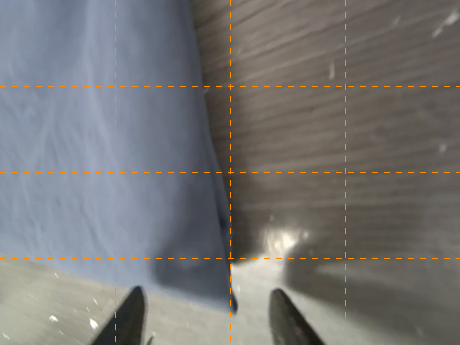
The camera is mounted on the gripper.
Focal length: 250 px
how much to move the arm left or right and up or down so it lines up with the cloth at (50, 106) left 0.070 meters and up 0.056 meters
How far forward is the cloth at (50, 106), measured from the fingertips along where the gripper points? 0.049 meters
